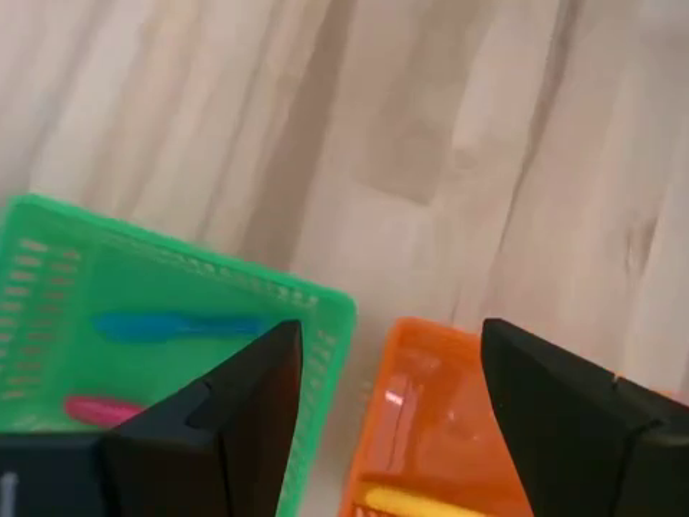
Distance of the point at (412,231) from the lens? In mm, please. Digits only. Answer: 268
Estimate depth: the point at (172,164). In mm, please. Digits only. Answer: 260
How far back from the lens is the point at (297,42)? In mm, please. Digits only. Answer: 273
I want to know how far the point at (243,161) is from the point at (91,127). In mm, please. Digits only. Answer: 84
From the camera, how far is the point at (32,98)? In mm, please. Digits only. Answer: 255
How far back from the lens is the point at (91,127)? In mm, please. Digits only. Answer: 257
